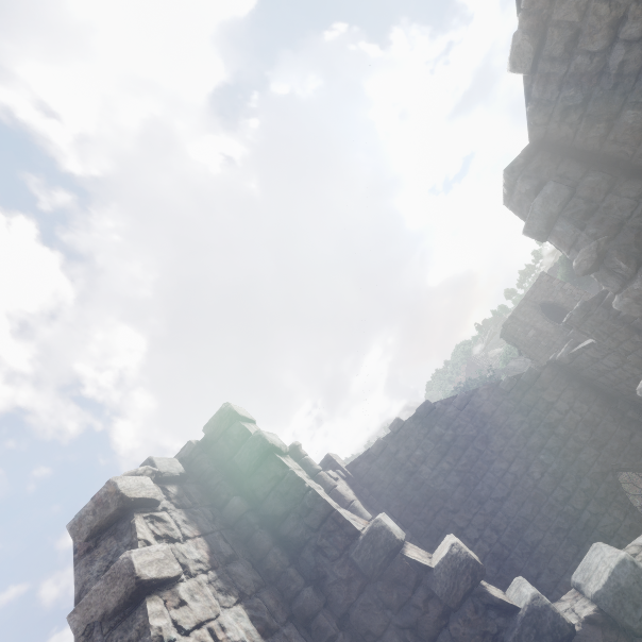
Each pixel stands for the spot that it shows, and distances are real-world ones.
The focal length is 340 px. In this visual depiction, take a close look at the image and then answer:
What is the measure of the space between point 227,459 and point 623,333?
999 cm

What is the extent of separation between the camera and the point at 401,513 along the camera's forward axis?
12.8 metres

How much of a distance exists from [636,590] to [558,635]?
39.5 inches

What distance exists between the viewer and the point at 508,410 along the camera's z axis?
42.7ft

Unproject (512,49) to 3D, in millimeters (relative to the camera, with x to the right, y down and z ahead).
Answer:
(3146, -4434, 5526)

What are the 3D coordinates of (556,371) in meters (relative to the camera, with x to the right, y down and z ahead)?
(9.20, 1.98, 13.06)

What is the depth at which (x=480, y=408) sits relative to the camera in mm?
13324

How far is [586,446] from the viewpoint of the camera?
11.8 meters

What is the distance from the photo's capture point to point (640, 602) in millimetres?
3687

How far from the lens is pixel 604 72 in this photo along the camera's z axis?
5.02 m

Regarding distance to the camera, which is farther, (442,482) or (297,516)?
(442,482)

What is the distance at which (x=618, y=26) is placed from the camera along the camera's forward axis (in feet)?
14.9

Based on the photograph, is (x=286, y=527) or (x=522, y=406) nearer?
(x=286, y=527)

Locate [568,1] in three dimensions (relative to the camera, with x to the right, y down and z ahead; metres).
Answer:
(3.44, -4.44, 4.69)

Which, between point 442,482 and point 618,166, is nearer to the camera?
point 618,166

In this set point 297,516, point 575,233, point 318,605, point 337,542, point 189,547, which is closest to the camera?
point 189,547

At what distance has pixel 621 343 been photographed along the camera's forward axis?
29.4ft

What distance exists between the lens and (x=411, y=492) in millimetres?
12916

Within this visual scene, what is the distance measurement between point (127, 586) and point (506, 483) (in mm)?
12740

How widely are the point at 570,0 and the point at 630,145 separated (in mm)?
2407

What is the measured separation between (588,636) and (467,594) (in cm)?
127

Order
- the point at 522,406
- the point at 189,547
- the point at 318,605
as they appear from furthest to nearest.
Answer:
1. the point at 522,406
2. the point at 318,605
3. the point at 189,547

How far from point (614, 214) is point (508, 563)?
1147cm
